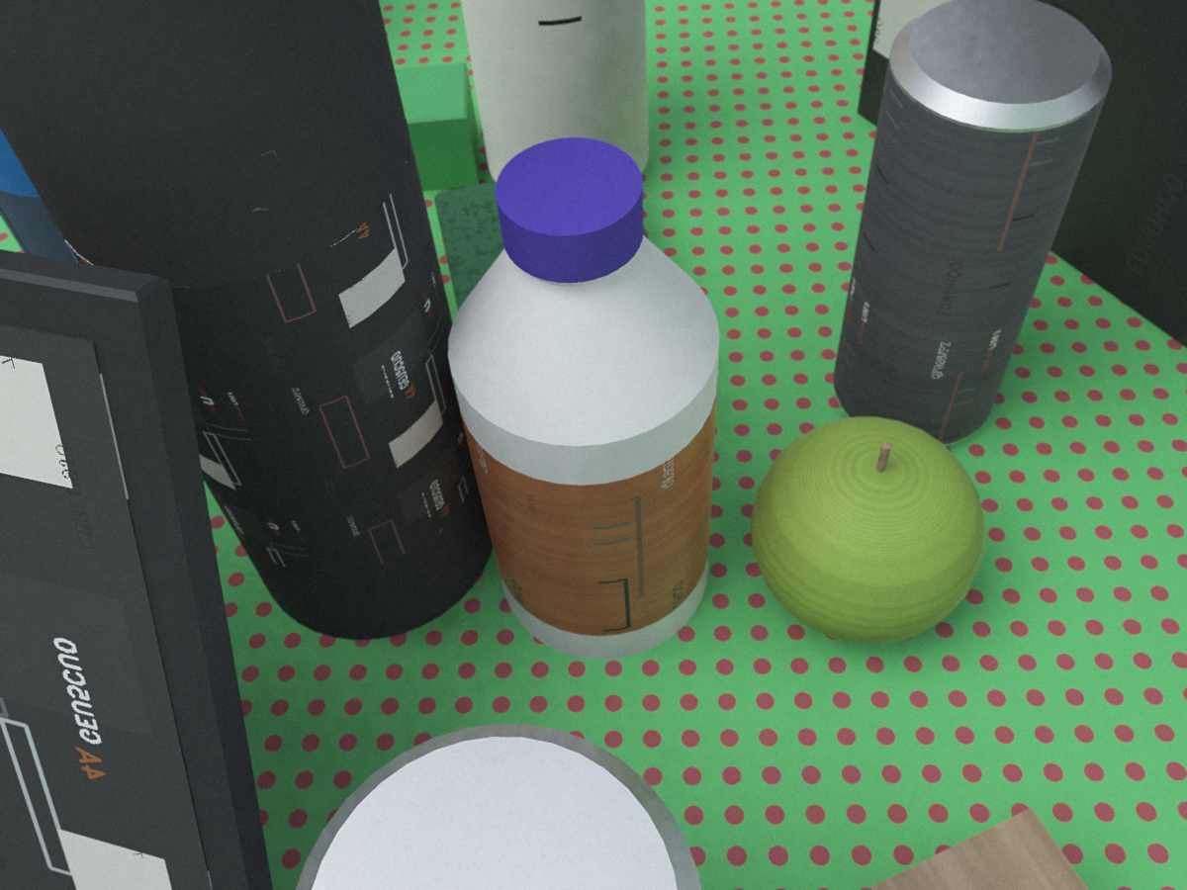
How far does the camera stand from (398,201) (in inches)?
9.35

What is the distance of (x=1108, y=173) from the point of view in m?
0.380

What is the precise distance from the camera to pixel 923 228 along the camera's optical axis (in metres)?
0.297

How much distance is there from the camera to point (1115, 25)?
35.0 centimetres

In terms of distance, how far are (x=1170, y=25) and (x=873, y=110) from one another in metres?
0.142

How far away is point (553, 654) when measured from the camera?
13.16 inches

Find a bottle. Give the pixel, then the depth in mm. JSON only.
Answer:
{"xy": [589, 406], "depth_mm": 245}

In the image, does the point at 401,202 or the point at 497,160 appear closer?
the point at 401,202

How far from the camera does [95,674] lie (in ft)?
0.700

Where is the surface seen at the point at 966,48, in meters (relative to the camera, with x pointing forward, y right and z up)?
(0.278, 0.092, 0.097)

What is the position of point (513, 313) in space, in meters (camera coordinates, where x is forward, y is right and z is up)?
(0.243, -0.017, 0.028)

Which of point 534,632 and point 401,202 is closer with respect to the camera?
point 401,202

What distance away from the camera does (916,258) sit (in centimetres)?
30.6

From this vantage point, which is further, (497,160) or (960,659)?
(497,160)

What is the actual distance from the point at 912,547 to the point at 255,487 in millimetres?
165

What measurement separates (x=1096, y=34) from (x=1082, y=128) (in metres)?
0.109

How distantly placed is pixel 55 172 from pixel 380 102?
60mm

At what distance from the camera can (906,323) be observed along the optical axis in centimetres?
32.5
